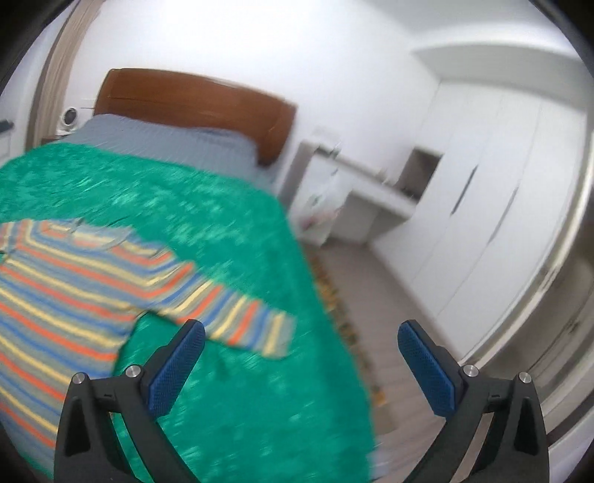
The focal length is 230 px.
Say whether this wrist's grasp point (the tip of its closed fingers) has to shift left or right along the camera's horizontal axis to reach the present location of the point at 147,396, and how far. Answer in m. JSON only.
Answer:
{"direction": "left", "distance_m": 0.052}

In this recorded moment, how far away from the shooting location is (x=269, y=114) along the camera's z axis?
1.61 metres

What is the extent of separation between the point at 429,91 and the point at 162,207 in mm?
2816

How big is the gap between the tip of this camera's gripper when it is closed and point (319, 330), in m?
0.35

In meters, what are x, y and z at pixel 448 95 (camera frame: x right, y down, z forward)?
(1.608, -1.738, 1.631)

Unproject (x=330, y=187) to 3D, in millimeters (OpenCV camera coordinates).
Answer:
(236, -529, 1709)

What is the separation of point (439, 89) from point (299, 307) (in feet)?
9.39

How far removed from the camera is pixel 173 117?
1357mm

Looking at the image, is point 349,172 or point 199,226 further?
point 349,172

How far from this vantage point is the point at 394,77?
1679mm

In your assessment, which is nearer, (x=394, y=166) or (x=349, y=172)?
(x=349, y=172)

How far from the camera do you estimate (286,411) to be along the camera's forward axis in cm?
26.5

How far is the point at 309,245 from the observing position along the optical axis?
1.98 meters

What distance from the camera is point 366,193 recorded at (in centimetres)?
182.0

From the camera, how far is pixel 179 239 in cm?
50.8

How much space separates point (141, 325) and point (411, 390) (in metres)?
1.39

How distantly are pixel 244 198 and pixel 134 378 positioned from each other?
93.4 cm

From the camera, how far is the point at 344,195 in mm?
1773

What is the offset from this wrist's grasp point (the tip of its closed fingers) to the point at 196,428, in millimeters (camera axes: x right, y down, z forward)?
(-130, 178, 73)

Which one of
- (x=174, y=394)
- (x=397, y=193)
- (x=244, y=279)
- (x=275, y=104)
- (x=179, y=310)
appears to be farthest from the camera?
(x=397, y=193)

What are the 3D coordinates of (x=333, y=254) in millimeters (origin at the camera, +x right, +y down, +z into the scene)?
(317, -9, 2180)

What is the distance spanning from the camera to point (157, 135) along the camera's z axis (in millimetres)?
1170

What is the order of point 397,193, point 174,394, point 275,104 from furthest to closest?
1. point 397,193
2. point 275,104
3. point 174,394

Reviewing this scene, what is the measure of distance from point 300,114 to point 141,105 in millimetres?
1390

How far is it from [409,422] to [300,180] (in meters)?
1.76

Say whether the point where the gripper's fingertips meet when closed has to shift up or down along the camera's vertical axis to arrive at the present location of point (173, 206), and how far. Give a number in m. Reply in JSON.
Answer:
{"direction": "up", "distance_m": 0.189}
